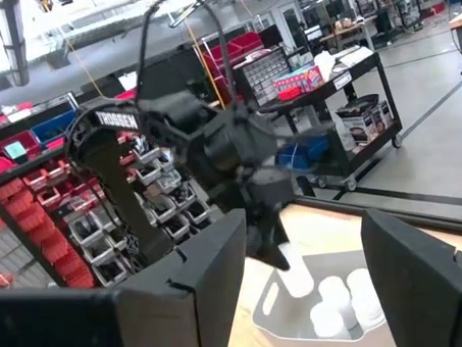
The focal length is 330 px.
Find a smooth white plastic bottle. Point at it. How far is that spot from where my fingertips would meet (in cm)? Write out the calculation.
Where the fingertips would meet: at (302, 221), depth ~ 10.9 cm
Smooth white plastic bottle: at (326, 319), depth ~ 42.9 cm
Forward = object depth - fingertip depth = 42.9 - 10.9 = 32.0 cm
Right of the fingertips ~ 6.3 cm
Down from the fingertips ~ 18.4 cm
Straight-line distance = sqrt(forward**2 + right**2 + down**2) = sqrt(32.0**2 + 6.3**2 + 18.4**2) = 37.4 cm
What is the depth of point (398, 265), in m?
0.080
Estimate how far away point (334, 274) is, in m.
0.529
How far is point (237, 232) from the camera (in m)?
0.087
